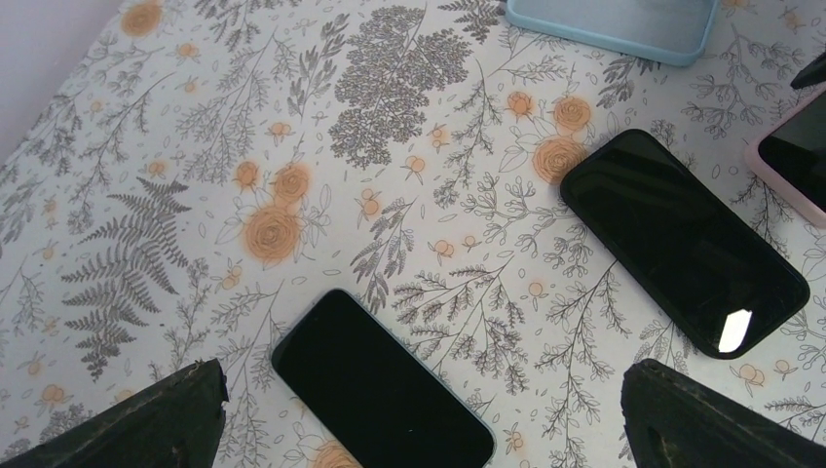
(1) What about the pink-cased phone, within 20 cm of the jaw tips?
Solution: nope
(2) is the pale blue case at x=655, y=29 more right than the gripper fingers
Solution: yep
(3) Estimate how much forward motion is left before the fingertips draw level with the pale blue case. (Unit: centimetres)
Solution: Close to 29.3 cm.
(4) Using the camera on my hand, how far up or down is the pale blue case from where I point? (Unit: centimetres)
Solution: 7.8 cm up in the tool frame.
